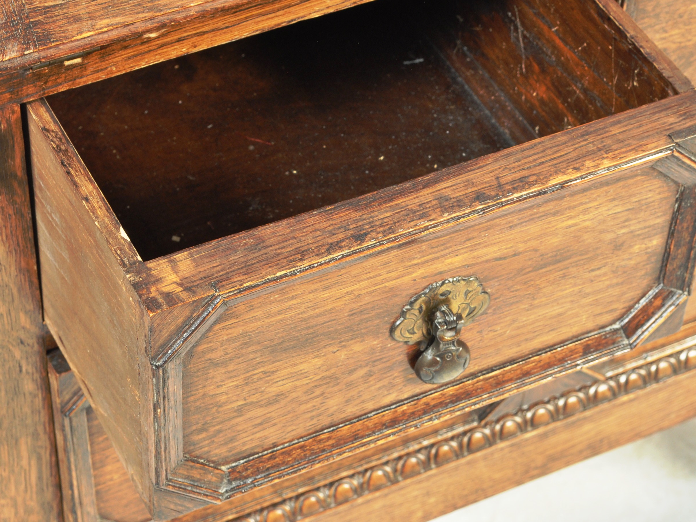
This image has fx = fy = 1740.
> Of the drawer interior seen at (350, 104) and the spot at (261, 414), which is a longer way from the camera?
The drawer interior seen at (350, 104) is further away.
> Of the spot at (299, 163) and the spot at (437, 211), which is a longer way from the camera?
The spot at (299, 163) is further away.
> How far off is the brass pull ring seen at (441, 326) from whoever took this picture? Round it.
The depth is 95 centimeters.
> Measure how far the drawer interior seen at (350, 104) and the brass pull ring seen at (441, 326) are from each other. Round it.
Looks like 28 centimeters.
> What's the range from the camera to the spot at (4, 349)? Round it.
The depth is 105 centimeters.
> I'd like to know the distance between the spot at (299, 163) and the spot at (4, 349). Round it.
approx 23 centimeters
